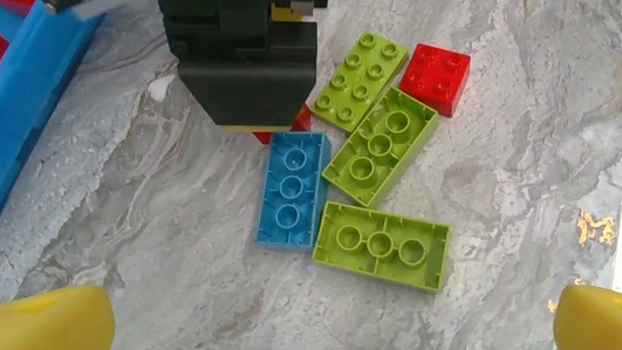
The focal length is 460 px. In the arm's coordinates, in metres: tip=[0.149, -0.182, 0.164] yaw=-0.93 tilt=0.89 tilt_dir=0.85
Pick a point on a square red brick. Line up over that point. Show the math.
Square red brick: pixel (435, 77)
Spot straight below the gripper: (410, 331)
Error right in the picture ≈ 0.025 m
Error up in the picture ≈ 0.131 m
Picture right, in the arm's axes = (cos(yaw), sin(yaw)) = (cos(-0.93), sin(-0.93)) = (0.598, -0.802)
Picture up, in the arm's axes = (-sin(yaw), cos(yaw)) = (0.802, 0.598)
Move = error right * picture right + error up * picture up = 0.025 * (0.598, -0.802) + 0.131 * (0.802, 0.598) = (0.120, 0.058) m
Goal = tip + move = (0.149, -0.182) + (0.120, 0.058) = (0.269, -0.124) m
Length of the move = sqrt(0.120^2 + 0.058^2) = 0.133 m
Lined up to begin with (within 0.02 m)? 0.133 >= 0.02, so no
